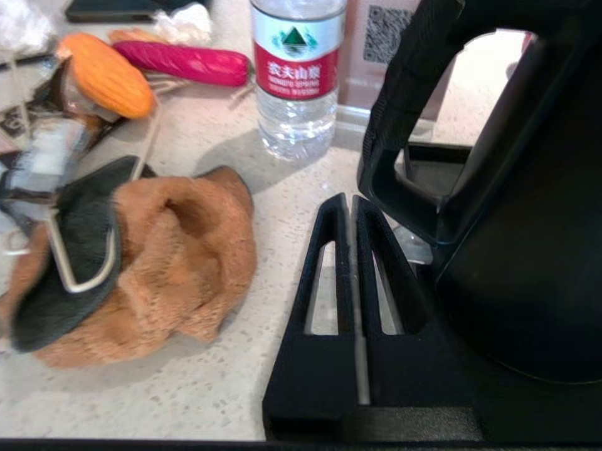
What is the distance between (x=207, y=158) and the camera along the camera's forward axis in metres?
0.331

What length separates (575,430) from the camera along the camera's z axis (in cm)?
20.6

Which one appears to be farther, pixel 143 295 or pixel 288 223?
pixel 288 223

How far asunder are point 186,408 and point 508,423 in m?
0.166

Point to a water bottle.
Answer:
(298,75)

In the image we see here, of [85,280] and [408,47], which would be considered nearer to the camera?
[408,47]

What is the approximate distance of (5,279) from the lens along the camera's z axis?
247 mm

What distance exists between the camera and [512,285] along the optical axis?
19.1 centimetres

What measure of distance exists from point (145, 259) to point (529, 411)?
0.214 meters

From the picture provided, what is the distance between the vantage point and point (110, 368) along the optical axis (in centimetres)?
21.5

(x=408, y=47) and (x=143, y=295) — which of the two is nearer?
(x=408, y=47)

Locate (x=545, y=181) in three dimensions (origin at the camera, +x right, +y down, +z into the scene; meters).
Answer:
(0.097, -0.017, 0.158)

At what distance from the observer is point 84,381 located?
0.209m

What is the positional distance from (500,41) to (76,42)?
1.434 ft

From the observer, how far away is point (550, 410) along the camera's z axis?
0.693 ft

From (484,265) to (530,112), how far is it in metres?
0.080

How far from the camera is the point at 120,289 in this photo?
0.673 ft

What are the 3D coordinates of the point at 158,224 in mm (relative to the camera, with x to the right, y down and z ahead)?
(-73, -1, 212)
